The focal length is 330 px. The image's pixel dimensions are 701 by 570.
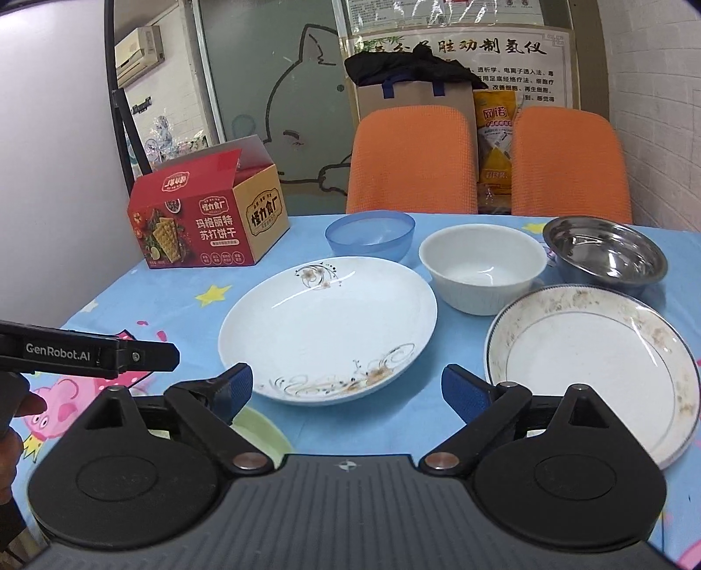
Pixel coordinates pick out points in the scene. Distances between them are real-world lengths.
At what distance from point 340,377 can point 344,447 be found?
0.181ft

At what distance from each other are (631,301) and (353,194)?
2.584ft

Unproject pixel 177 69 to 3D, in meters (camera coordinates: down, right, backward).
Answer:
(-1.235, -0.979, -1.364)

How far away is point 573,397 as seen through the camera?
0.074 m

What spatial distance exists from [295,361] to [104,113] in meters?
0.705

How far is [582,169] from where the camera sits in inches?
25.96

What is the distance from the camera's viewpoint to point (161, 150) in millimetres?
1724

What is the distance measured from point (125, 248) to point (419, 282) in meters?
0.712

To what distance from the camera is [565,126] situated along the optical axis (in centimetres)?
65.0

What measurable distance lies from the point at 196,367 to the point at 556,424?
0.903 ft

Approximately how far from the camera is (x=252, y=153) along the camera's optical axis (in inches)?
16.88

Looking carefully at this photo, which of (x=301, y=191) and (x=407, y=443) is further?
(x=301, y=191)

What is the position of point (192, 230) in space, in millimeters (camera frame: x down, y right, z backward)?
(-77, -213, -406)

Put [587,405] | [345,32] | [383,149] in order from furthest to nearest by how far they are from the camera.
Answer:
[345,32], [383,149], [587,405]

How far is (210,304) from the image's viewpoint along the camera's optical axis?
0.349m

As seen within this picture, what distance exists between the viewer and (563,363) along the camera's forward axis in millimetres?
198

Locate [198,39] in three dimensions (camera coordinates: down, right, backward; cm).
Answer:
(-130.8, -79.9, -122.4)

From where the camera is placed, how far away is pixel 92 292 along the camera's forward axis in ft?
1.870

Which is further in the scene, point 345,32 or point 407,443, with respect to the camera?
point 345,32

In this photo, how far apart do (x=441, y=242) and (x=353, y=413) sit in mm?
181

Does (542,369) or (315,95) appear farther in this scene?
(315,95)

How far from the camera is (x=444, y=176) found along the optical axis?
773 mm

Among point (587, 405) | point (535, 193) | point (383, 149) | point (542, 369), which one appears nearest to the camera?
point (587, 405)
